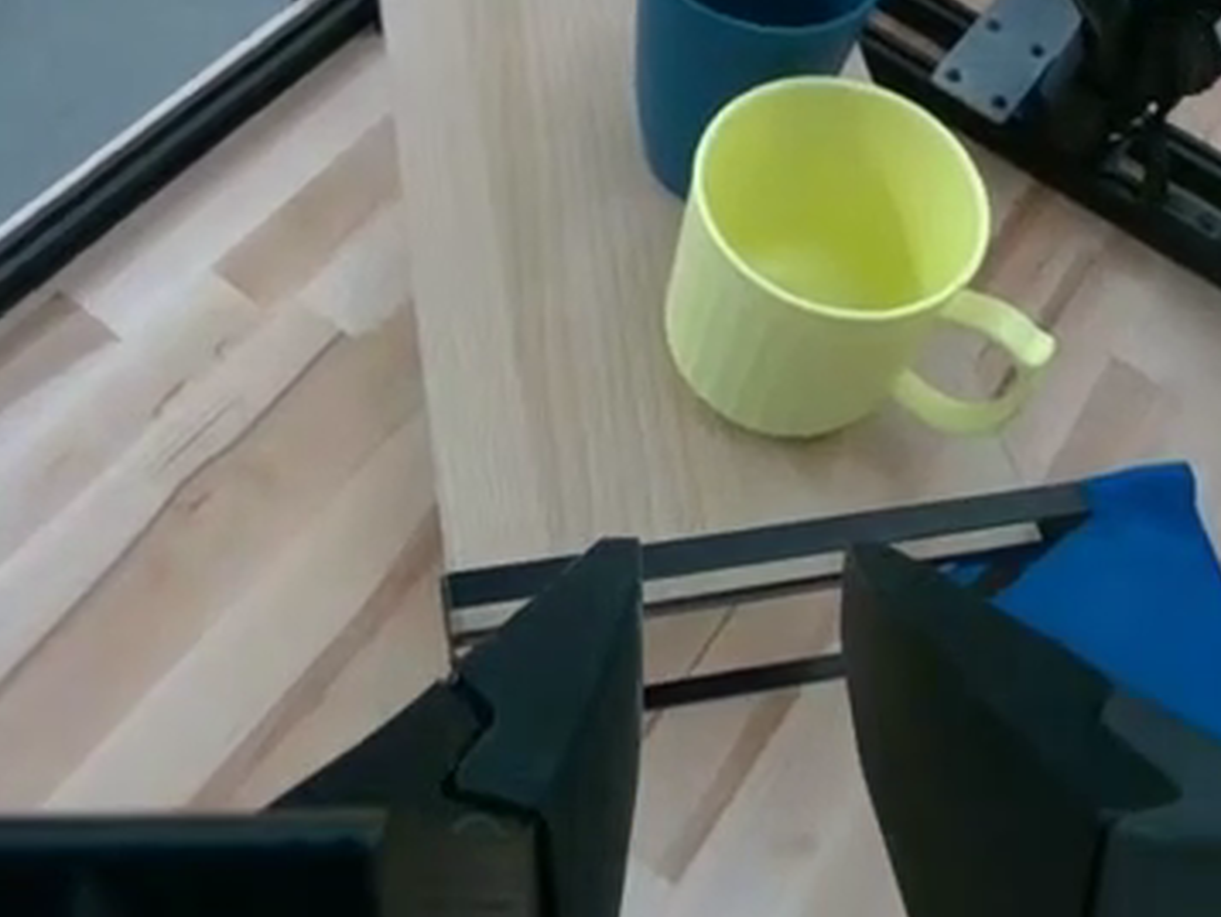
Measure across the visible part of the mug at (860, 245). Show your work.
Real span ≈ 10.3 cm
Opposite edges: (860, 83), (860, 419)
Apparent span = 419 − 83 = 336 px
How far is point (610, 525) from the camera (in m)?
0.36
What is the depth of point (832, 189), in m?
0.36
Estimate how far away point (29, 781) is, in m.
0.43
